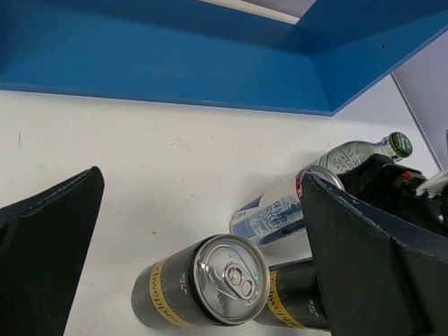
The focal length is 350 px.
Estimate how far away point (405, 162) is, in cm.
64.6
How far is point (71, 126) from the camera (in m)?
0.374
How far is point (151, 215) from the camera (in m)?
0.369
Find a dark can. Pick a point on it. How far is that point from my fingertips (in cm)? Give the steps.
Where the fingertips would meet: at (200, 179), depth ~ 14.9 cm
Dark can: at (214, 282), depth ~ 21.4 cm
Forward = object depth - fingertip depth = 21.4 - 14.9 = 6.5 cm
Right of the fingertips ~ 0.6 cm
Down from the fingertips ~ 7.1 cm
Total distance = sqrt(forward**2 + right**2 + down**2) = sqrt(6.5**2 + 0.6**2 + 7.1**2) = 9.6 cm
